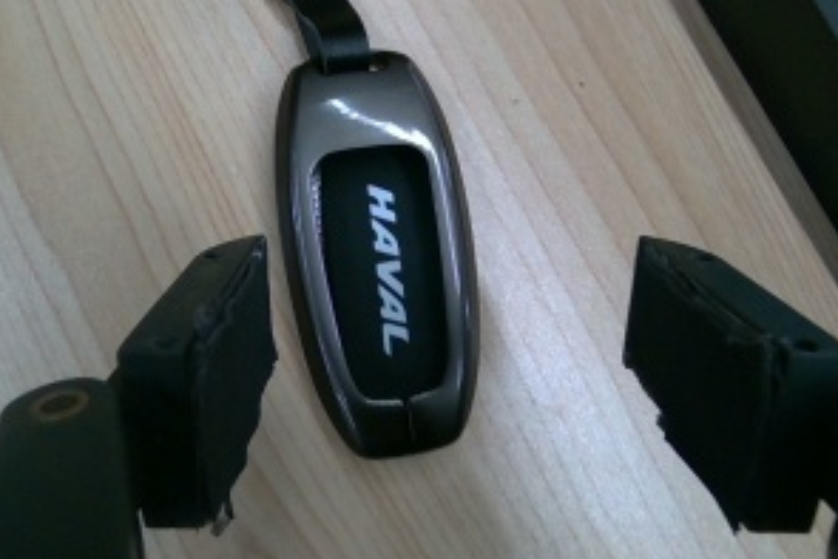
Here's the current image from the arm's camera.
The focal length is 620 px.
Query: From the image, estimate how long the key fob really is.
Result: 8.3 cm
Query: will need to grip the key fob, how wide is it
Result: 3.9 cm
